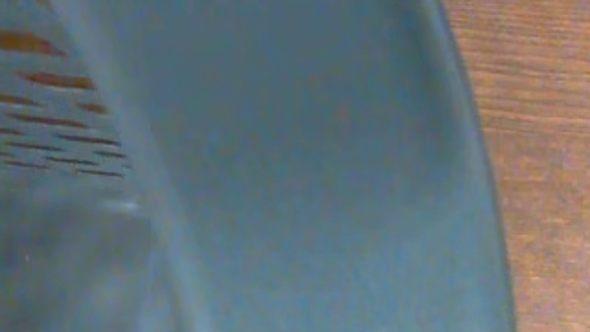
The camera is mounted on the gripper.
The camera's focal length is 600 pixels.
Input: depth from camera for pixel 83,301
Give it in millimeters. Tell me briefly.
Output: From the viewpoint of this photo, pixel 83,301 is 312 millimeters away.
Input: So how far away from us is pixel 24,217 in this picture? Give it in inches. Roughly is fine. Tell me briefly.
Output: Looking through the camera, pixel 24,217 is about 13 inches away.
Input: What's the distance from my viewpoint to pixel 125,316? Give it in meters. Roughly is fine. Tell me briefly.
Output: From the viewpoint of this photo, pixel 125,316 is 0.31 meters away.
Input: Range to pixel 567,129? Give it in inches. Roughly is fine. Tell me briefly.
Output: Seen from the camera, pixel 567,129 lies at a depth of 12 inches.
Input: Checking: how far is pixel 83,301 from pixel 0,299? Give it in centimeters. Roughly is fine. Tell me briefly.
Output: Taking depth into account, pixel 83,301 and pixel 0,299 are 4 centimeters apart.
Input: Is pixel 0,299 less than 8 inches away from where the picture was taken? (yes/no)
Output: no
